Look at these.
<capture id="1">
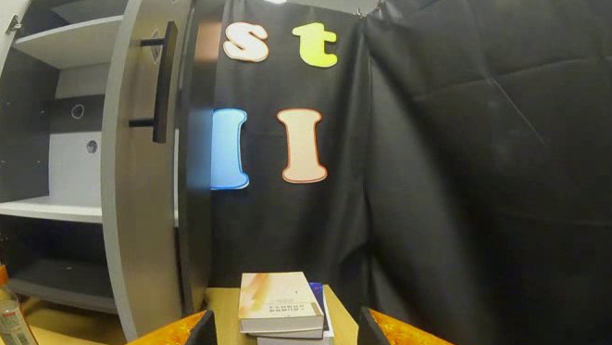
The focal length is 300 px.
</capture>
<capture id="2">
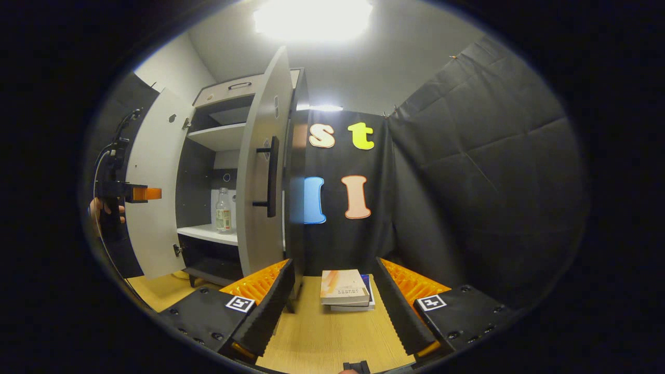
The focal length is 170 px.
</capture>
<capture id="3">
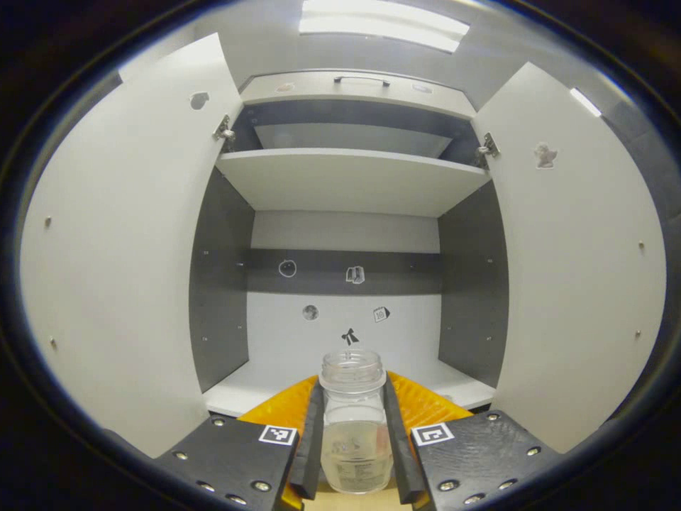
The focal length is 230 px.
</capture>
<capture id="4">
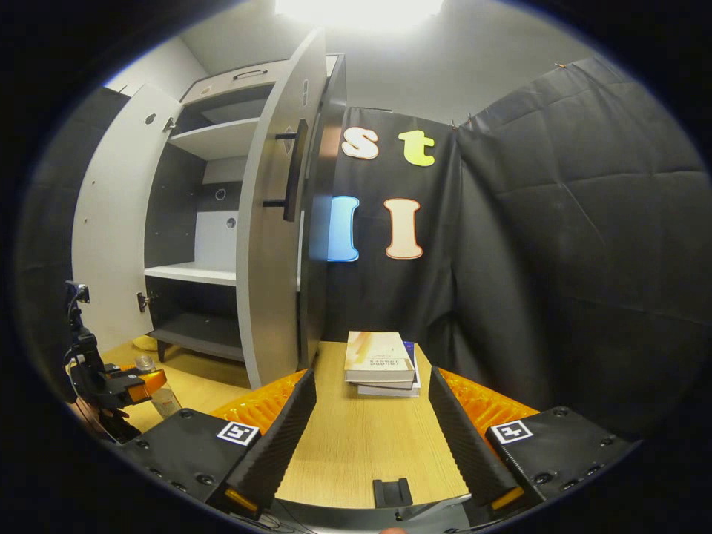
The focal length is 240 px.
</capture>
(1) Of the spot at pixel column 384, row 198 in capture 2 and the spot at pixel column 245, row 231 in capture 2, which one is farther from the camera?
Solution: The farther one is the spot at pixel column 384, row 198 in capture 2.
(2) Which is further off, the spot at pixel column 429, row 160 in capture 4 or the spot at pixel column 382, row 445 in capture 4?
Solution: The spot at pixel column 429, row 160 in capture 4, I'd say.
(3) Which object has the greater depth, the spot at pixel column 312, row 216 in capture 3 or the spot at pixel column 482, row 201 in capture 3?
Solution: The spot at pixel column 312, row 216 in capture 3, by depth.
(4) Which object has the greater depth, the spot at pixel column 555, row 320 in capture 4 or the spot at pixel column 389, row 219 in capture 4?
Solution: The spot at pixel column 389, row 219 in capture 4 is deeper.
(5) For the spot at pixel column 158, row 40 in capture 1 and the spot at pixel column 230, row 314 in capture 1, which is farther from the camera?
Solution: The spot at pixel column 230, row 314 in capture 1 is farther.
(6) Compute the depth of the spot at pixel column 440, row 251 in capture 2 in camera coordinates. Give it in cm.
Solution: Looks like 64.0 centimeters.
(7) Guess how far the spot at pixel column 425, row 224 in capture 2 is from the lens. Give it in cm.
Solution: About 78.5 centimeters.
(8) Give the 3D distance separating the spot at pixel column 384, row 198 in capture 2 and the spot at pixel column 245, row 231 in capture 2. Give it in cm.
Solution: Straight line: 101.7 centimeters.
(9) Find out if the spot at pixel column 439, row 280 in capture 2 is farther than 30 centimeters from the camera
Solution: Yes.
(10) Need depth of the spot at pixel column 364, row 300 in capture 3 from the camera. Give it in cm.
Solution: Looks like 55.4 centimeters.
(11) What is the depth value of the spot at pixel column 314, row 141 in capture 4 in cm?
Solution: 43.7 centimeters.
